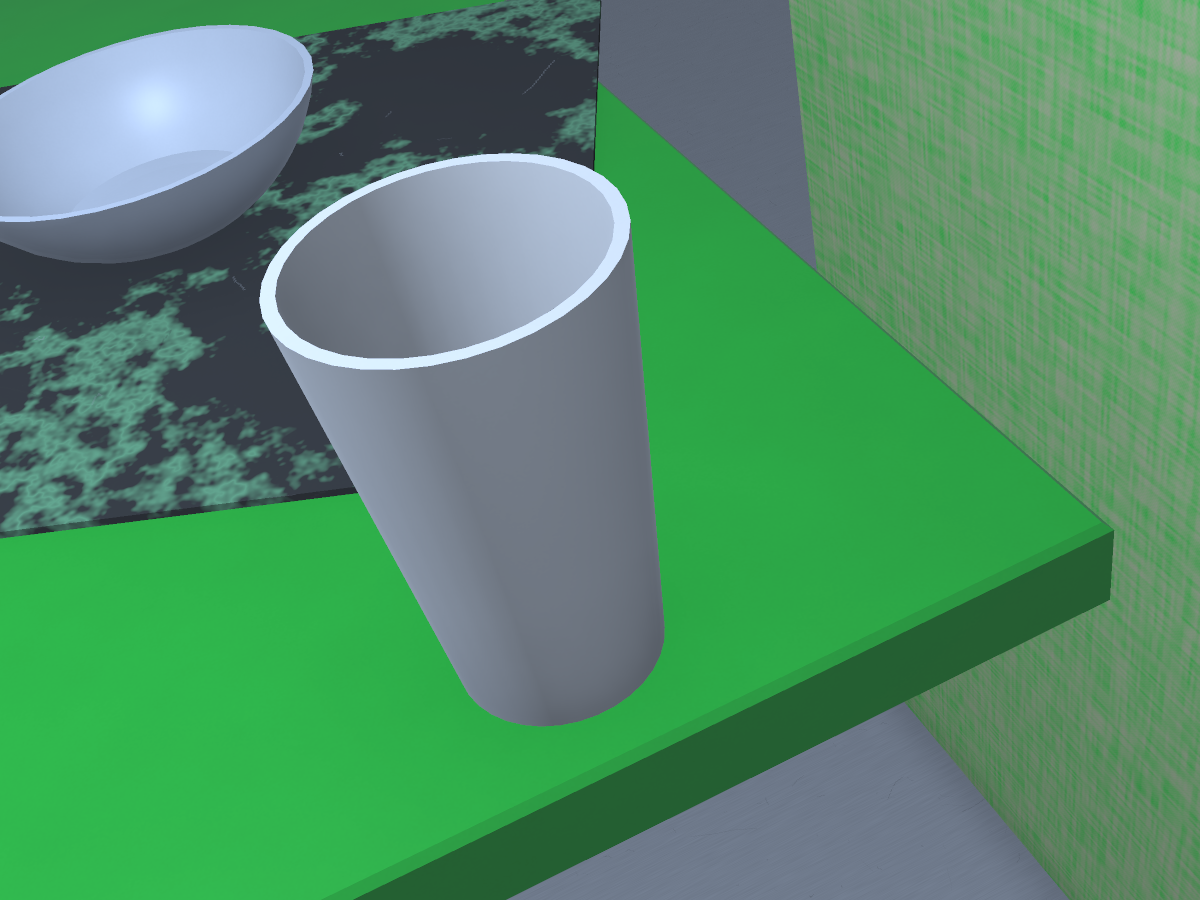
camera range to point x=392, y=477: 26.7 centimetres.
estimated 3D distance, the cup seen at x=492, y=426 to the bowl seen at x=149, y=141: 36.0 centimetres.
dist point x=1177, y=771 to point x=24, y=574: 75.9 centimetres.
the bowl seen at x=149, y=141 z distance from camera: 55.9 centimetres.
